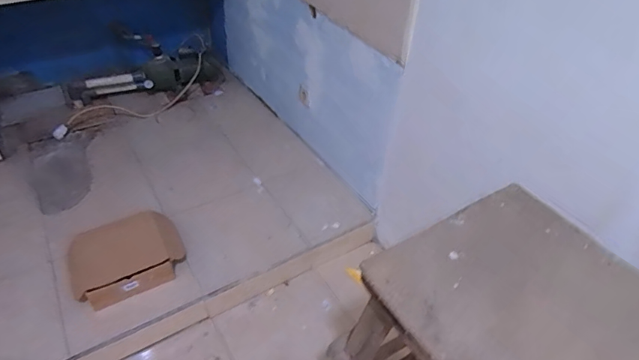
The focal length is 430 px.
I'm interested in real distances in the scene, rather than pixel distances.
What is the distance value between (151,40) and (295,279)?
60.54 inches

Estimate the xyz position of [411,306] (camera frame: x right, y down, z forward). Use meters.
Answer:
(0.118, 0.163, 0.552)

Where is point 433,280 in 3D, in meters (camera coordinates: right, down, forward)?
(0.155, 0.136, 0.582)

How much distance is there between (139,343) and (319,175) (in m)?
0.911

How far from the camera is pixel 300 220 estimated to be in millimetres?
1692

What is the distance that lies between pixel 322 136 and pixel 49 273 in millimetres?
1158

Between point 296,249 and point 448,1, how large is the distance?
97.1cm

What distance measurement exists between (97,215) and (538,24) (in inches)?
67.28

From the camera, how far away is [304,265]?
1.592m

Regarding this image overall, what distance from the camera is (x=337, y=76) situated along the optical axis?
5.365 ft

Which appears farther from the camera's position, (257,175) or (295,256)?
(257,175)

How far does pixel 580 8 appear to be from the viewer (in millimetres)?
1042

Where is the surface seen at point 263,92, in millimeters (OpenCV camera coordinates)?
(-305, -476, 2340)

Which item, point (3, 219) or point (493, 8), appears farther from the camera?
point (3, 219)

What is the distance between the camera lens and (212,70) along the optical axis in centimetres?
237.5

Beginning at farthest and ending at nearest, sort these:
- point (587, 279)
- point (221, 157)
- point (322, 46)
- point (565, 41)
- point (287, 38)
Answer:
point (221, 157) > point (287, 38) > point (322, 46) > point (565, 41) > point (587, 279)

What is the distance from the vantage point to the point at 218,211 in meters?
1.772

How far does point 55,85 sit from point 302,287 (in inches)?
71.51

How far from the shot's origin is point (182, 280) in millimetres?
1473

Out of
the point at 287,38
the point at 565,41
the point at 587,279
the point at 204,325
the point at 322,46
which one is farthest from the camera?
the point at 287,38

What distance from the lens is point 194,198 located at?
183.0cm

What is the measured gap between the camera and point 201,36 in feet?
7.653

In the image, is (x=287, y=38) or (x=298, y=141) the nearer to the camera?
(x=287, y=38)
